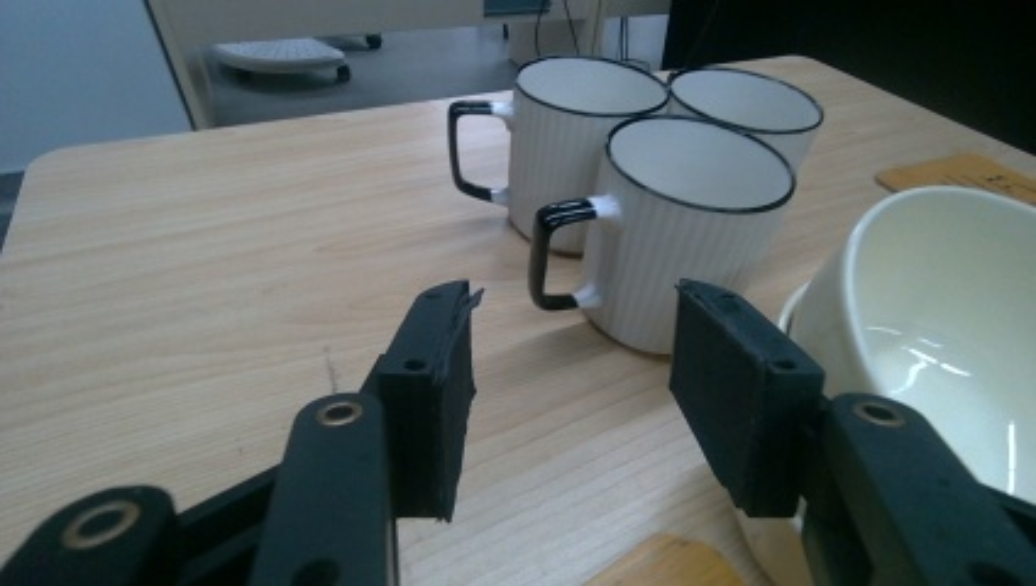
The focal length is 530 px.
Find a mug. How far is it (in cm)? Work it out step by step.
Pixel: (580, 94)
Edge pixels: (476, 197), (598, 60)
Size in pixels = √((598 - 476)² + (197 - 60)²) = 183 px
Real size ≈ 11.4 cm
Distance = focal length · real size / size in pixels = 530 · 11.4 / 183 = 33.0 cm
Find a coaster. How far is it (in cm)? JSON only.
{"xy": [966, 169], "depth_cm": 46.5}
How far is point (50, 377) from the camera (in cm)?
24.2
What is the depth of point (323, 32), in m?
1.344
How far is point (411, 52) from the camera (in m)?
2.095
